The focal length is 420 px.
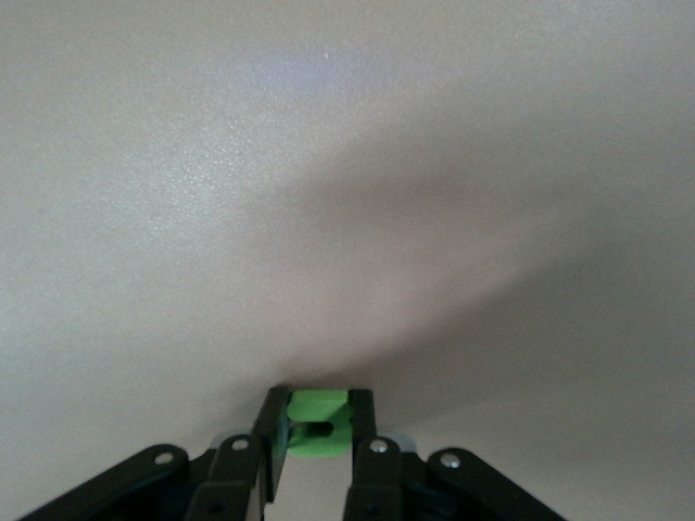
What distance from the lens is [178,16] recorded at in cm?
13.5

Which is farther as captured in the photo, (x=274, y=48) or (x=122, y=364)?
(x=122, y=364)

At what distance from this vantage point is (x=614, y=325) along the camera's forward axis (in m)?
0.147

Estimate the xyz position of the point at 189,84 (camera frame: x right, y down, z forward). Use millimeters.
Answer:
(-53, -59, 139)

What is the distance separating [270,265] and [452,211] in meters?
0.065

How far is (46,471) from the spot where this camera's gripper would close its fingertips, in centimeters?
11.6

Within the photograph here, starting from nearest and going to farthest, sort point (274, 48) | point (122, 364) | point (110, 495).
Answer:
point (110, 495) < point (274, 48) < point (122, 364)

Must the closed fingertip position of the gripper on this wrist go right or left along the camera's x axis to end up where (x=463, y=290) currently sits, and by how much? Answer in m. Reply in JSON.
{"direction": "right", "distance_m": 0.050}

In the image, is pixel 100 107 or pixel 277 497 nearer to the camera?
pixel 100 107

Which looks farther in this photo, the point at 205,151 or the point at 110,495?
the point at 205,151

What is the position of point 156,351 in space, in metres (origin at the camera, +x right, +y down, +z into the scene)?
(-0.073, 0.033, 0.157)

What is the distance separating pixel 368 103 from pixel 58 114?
106 millimetres

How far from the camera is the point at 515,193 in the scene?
0.140 metres

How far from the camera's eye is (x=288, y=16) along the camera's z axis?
133 millimetres

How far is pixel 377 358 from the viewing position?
153mm

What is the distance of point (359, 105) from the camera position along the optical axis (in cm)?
13.7

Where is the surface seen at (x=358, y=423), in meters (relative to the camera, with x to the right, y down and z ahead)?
(0.003, 0.051, 0.132)

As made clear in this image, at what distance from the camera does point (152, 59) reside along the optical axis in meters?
0.138

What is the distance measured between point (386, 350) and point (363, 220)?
1.87 inches

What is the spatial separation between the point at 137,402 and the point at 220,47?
13.3cm

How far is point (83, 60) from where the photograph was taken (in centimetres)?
13.9

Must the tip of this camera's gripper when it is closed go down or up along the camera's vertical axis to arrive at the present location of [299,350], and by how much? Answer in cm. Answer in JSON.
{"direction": "up", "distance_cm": 2.8}

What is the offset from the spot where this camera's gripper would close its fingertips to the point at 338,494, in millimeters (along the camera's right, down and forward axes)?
(6, 32, 1)

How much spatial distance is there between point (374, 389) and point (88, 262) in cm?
11.4

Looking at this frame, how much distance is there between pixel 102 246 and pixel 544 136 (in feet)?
0.517

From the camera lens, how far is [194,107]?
14.0cm

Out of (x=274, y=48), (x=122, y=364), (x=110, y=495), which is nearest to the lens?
(x=110, y=495)
